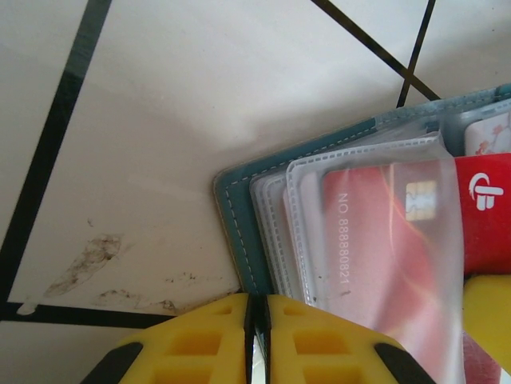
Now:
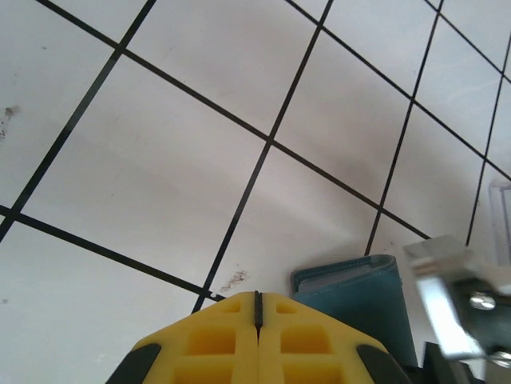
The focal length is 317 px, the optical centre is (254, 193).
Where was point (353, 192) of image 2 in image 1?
[363, 38]
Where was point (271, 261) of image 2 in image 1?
[184, 202]
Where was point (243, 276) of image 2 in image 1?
[111, 248]
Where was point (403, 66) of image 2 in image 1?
out of view
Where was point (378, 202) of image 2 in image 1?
[405, 63]
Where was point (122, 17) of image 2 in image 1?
out of view
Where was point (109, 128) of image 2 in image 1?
out of view
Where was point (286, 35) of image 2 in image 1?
out of view
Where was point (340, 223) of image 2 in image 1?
[337, 106]
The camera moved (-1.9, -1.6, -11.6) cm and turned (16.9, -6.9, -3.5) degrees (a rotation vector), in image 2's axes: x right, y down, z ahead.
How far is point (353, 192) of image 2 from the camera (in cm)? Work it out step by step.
In image 1: (363, 38)
Lens distortion: small
With the camera's turn undone = (363, 38) rotated by (-16.9, 6.9, 3.5) degrees = (402, 145)
Parallax in x = 402 − 353 = 49 px
Pixels from centre = 402 − 254 = 148 px
Depth = (focal length × move right − pixels from centre × move ahead) / parallax = (317 × (-1.9) − 148 × (-11.6)) / 49 = (-602.3 − (-1716.8)) / 49 = 1114.5 / 49 = 22.7 cm
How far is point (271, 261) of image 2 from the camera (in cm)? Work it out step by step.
In image 1: (184, 202)
Lens distortion: small
With the camera's turn undone = (184, 202) rotated by (-16.9, 6.9, 3.5) degrees = (218, 295)
Parallax in x = 218 − 271 = -53 px
Pixels from centre = 218 − 254 = -36 px
Depth = (focal length × move right − pixels from centre × move ahead) / parallax = (317 × (-1.9) − (-36) × (-11.6)) / (-53) = (-602.3 − 417.6) / (-53) = -1019.9 / (-53) = 19.2 cm
